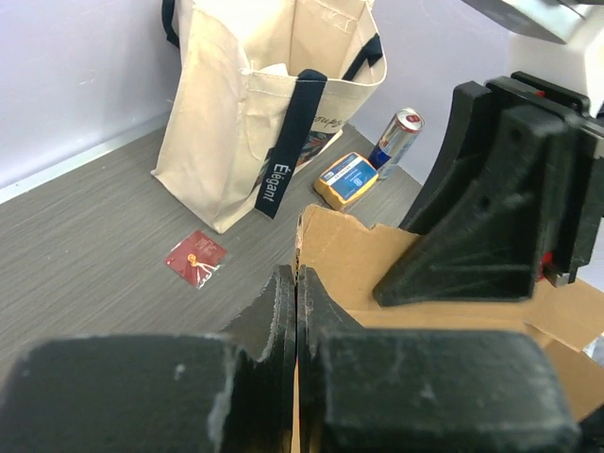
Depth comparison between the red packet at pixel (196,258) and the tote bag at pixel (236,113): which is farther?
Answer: the red packet
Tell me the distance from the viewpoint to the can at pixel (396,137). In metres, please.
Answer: 0.621 m
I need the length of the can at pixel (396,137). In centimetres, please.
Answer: 12.1 cm
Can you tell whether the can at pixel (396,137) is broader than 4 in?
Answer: nope
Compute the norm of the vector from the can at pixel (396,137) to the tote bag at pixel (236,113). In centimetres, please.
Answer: 31.6 cm
